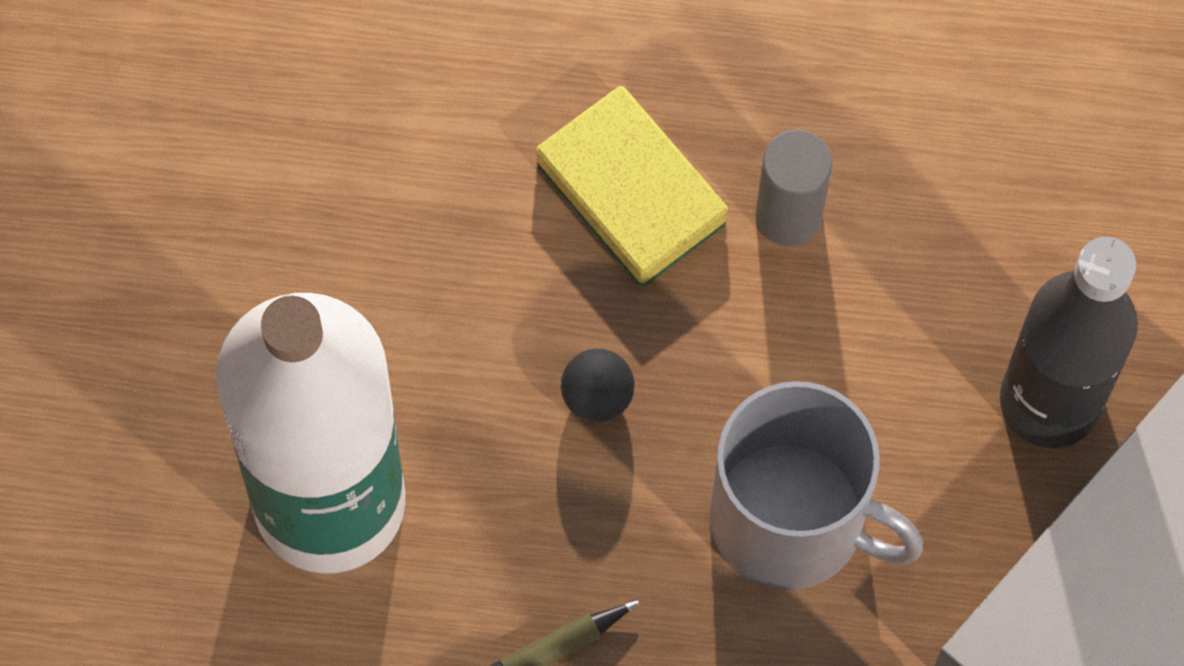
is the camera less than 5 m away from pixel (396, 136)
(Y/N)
Y

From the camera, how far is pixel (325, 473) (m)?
1.89 m

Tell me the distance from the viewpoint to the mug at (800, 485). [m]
2.09 m

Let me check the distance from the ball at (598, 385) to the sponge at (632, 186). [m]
0.13 m

